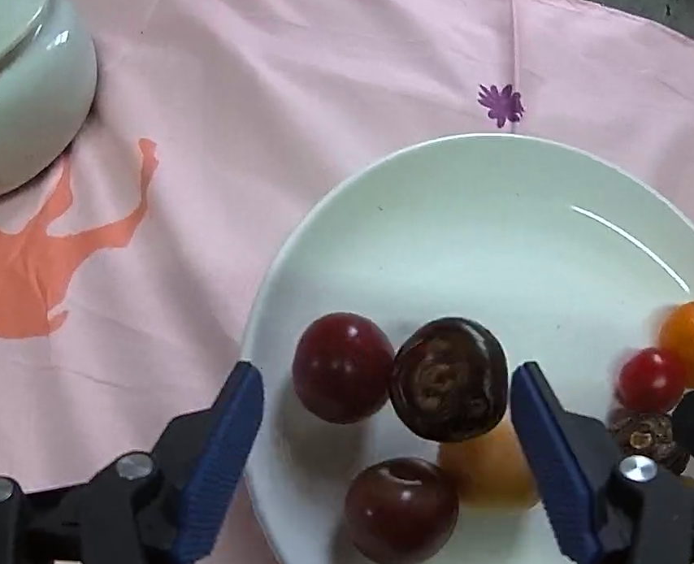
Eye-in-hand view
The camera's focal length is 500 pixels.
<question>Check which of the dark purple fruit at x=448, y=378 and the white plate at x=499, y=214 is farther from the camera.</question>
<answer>It's the white plate.</answer>
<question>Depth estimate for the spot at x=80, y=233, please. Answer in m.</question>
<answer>It's about 0.223 meters away.</answer>
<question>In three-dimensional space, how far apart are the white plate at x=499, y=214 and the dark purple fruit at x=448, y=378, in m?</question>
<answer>roughly 0.125 meters</answer>
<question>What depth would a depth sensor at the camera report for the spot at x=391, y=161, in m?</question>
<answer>I'd say 0.221 meters.</answer>
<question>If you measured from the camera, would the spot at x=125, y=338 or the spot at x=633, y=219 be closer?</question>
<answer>Should be the spot at x=125, y=338.</answer>
